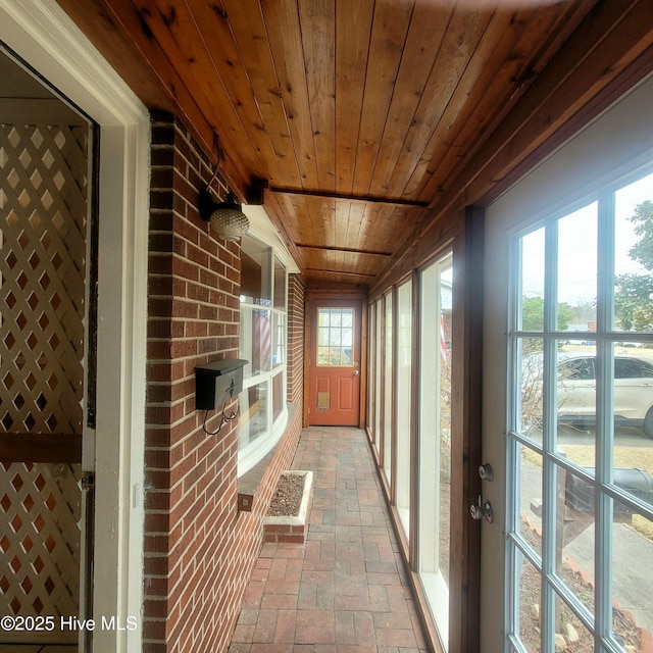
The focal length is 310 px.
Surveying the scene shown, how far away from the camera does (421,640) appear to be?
1.57 metres

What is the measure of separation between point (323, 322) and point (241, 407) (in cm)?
332

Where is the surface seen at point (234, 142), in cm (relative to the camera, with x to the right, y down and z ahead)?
(-37, -73, 125)

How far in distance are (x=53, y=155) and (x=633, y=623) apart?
2077mm

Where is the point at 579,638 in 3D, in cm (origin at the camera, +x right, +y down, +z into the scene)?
(58, 72, 72)

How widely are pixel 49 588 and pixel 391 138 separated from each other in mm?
2211

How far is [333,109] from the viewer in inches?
38.6

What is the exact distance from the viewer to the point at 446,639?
57.9 inches

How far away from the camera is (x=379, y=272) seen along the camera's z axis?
3748 millimetres

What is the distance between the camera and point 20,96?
1090 mm

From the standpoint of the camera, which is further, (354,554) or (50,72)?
(354,554)

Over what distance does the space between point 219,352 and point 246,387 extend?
87cm

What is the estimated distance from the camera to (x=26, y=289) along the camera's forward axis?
1196 millimetres

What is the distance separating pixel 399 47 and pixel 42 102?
1240 mm

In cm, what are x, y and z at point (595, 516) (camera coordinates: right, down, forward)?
(57, 40, 67)

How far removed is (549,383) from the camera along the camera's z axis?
2.77ft

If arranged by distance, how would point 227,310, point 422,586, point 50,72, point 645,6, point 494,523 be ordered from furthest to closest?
point 422,586 > point 227,310 > point 494,523 > point 50,72 > point 645,6

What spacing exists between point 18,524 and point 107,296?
3.70ft

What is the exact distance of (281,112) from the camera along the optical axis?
1.02 m

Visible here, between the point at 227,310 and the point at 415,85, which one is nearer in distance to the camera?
the point at 415,85

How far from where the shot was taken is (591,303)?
70 centimetres

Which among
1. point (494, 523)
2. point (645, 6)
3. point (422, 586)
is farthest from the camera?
point (422, 586)

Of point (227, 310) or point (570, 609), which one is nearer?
point (570, 609)
